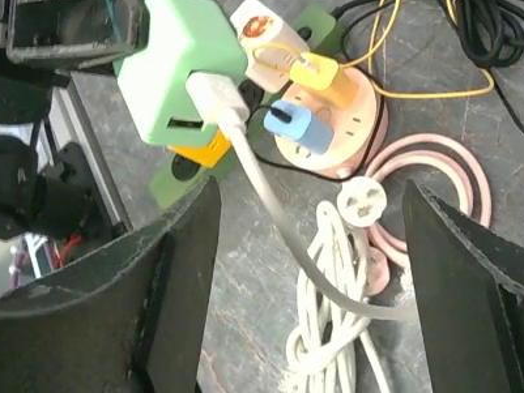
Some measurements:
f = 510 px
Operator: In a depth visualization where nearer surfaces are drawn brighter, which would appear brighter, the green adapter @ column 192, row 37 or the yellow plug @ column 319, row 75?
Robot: The green adapter
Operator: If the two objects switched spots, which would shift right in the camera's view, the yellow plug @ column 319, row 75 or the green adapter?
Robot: The green adapter
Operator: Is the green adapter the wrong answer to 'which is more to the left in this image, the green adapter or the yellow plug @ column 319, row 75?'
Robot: No
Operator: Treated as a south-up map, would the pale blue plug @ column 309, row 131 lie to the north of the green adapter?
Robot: Yes
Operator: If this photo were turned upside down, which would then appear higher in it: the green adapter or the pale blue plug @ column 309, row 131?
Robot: The pale blue plug
